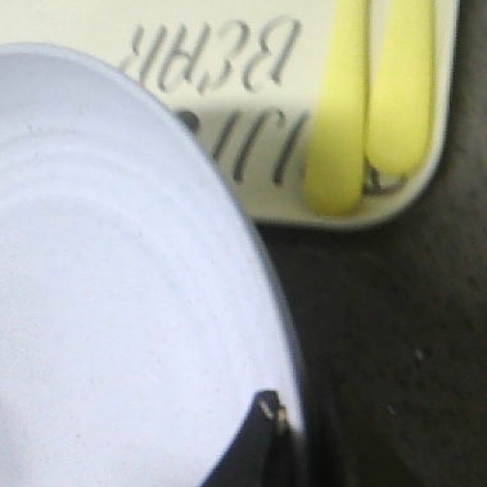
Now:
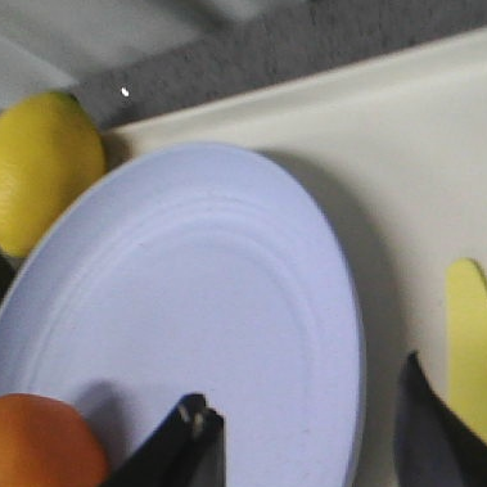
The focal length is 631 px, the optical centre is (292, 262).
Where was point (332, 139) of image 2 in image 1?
out of view
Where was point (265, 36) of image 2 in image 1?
out of view
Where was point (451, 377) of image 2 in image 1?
out of view
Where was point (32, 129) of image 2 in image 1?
out of view
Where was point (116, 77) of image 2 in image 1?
out of view
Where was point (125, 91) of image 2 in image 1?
out of view
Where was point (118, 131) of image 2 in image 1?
out of view
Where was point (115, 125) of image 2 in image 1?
out of view
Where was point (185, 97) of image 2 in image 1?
out of view
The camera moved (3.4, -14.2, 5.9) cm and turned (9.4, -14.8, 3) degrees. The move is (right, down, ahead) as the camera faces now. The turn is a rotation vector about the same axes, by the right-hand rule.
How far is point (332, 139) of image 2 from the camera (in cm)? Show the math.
Match in image 1: out of view, so can't triangulate
Depth ≈ 27.3 cm
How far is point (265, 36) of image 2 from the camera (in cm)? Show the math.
Match in image 1: out of view, so can't triangulate
Depth ≈ 33.0 cm
